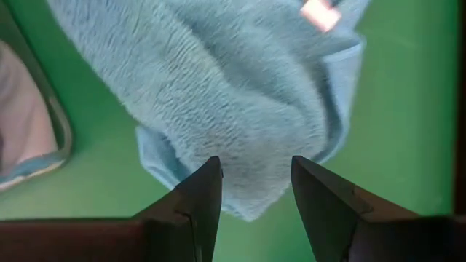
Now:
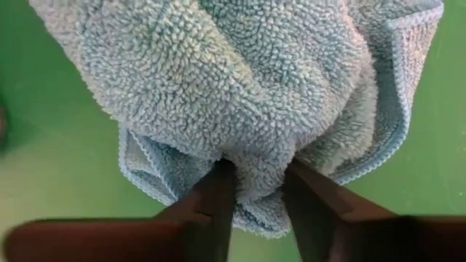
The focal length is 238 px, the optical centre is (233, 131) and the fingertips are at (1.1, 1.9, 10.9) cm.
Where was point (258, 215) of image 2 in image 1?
[235, 206]
